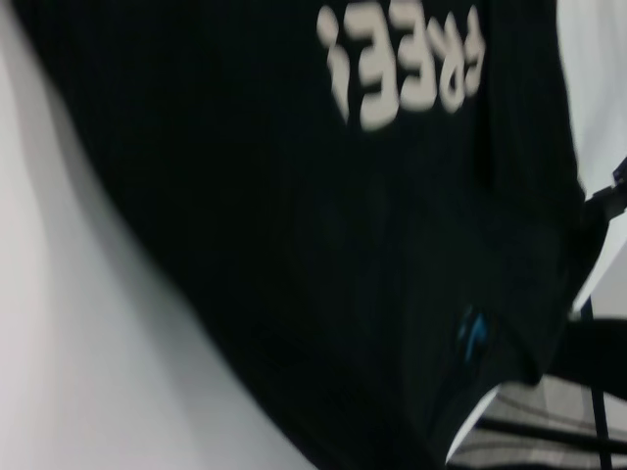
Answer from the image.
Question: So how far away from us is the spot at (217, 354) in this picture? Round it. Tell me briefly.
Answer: Maybe 22 centimetres.

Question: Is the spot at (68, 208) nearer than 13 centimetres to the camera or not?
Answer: no

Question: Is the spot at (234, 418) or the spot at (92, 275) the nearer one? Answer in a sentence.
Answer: That would be the spot at (92, 275).

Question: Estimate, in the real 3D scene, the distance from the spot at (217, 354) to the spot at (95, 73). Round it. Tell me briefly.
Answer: Estimated: 11 centimetres.

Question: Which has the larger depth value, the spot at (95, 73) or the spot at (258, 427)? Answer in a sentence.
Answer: The spot at (258, 427) is further away.

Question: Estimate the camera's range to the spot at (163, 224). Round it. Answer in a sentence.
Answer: I'd say 20 centimetres.

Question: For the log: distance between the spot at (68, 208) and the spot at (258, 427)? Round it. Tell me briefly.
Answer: Roughly 11 centimetres in a straight line.

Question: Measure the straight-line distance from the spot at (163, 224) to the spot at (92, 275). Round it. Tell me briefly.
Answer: Best guess: 3 centimetres.

